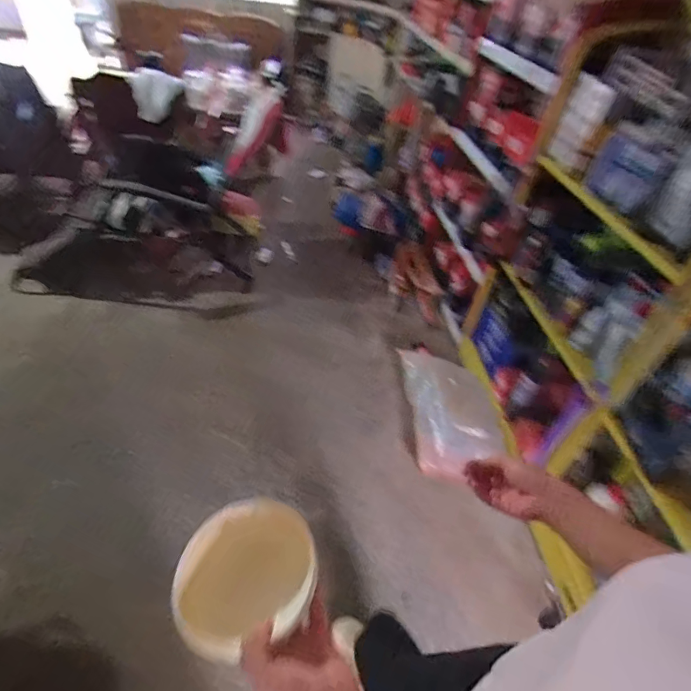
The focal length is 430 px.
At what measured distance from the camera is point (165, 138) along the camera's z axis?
2.110 metres

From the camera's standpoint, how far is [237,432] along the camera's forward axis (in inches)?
65.80

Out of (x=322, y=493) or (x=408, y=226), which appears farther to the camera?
(x=408, y=226)

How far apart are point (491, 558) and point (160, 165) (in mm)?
2354

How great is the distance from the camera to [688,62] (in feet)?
3.226

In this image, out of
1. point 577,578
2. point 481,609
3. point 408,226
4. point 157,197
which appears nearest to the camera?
point 577,578

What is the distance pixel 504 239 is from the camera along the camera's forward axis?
1.536 m

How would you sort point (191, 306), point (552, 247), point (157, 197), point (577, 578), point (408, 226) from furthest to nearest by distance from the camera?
point (408, 226), point (191, 306), point (157, 197), point (552, 247), point (577, 578)

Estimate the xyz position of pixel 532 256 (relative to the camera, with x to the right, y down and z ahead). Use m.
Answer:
(0.637, -0.303, 1.465)

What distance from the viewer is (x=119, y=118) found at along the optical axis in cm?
208.5

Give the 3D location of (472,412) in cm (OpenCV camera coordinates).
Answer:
(48.7, 25.6, 164.8)

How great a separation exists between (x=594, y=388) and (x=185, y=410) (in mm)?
1430

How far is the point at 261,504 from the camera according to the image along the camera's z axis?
0.487 metres

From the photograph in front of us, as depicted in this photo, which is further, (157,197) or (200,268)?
(200,268)

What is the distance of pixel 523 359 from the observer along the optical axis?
1632 millimetres

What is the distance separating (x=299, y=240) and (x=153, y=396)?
1.232 meters

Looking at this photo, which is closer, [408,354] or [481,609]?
[481,609]

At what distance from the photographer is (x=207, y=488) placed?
1381mm

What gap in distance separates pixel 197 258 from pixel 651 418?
1.893 meters

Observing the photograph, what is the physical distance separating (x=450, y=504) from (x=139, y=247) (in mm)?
1744

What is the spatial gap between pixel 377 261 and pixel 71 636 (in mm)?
2192

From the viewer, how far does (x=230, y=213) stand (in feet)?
7.544

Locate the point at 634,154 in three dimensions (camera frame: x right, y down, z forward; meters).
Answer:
(0.714, -0.470, 1.059)
